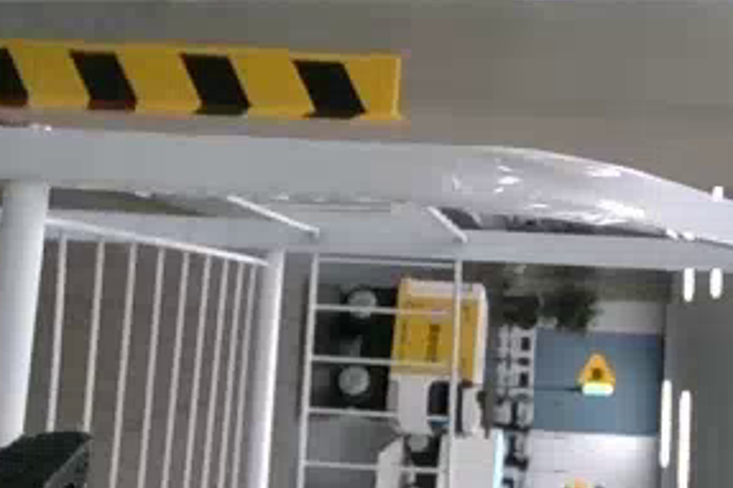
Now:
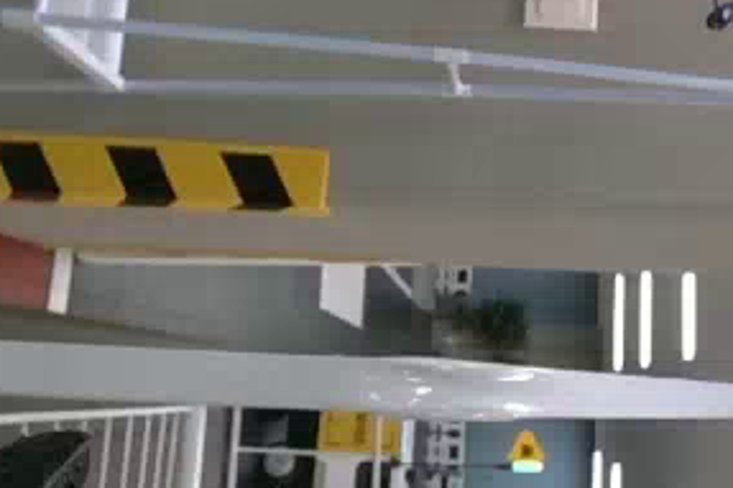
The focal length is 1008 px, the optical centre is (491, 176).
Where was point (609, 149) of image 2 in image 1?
[686, 53]
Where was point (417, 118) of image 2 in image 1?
[489, 23]
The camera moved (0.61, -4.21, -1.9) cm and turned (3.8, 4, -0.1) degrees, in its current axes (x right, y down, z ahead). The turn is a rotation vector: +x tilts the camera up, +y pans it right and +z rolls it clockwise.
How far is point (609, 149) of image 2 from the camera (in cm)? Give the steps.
Same point in image 1: (686, 53)
Lens distortion: small
Corrected for the turn = (686, 53) rotated by (-3.8, -4, 0.1) degrees = (613, 122)
Disparity in y = 122 - 149 = -27 px
Pixels from centre = 122 - 176 = -54 px
Depth = (focal length * move down - pixels from centre * move ahead) / disparity = (1008 * (-4.21) - (-54) * (-1.9)) / (-27) = (-4243.68 - 102.6) / (-27) = -4346.28 / (-27) = 161.0 cm
